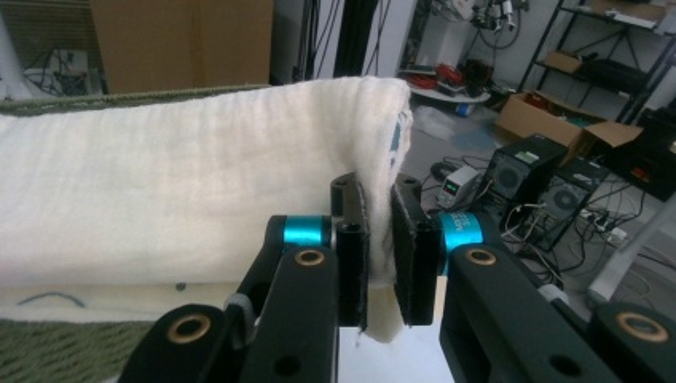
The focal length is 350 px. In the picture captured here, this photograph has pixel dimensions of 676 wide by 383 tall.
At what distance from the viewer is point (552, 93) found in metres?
2.78

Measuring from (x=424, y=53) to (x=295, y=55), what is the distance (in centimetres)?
124.2

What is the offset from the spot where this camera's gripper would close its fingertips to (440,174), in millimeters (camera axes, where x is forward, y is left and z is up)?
(1801, -566, 104)

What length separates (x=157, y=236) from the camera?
0.488ft

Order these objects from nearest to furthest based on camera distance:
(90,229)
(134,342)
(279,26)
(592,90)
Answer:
(90,229) → (134,342) → (279,26) → (592,90)

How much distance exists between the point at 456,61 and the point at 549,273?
2.10 m

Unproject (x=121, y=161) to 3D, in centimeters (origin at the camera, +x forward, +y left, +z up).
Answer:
(16.5, 10.3, 1.4)

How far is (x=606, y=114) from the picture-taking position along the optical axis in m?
2.44

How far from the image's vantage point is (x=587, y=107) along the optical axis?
2571mm

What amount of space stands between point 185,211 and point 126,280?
39 mm

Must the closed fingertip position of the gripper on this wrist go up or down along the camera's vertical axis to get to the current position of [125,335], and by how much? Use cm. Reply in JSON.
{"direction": "down", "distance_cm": 9.8}

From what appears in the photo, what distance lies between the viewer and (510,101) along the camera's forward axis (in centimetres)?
236.4

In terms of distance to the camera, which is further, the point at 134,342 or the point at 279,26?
the point at 279,26

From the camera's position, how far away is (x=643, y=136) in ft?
6.86

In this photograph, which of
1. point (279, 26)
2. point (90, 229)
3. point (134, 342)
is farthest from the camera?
point (279, 26)

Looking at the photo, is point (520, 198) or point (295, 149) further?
point (520, 198)

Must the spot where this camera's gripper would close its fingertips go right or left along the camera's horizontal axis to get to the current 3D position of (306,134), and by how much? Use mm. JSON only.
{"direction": "left", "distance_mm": 22}

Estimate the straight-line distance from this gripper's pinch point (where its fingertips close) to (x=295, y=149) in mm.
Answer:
53

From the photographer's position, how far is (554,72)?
2.75 meters

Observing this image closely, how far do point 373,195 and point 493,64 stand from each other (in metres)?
3.42

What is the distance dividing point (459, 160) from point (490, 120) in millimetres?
855

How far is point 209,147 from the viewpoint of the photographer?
16.2 cm

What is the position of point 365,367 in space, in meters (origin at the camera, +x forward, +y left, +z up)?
(0.305, -0.026, -0.155)

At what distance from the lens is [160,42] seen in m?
1.48

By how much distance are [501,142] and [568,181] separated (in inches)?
44.31

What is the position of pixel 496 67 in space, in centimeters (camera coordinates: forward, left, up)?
(301.2, -139.8, 108.8)
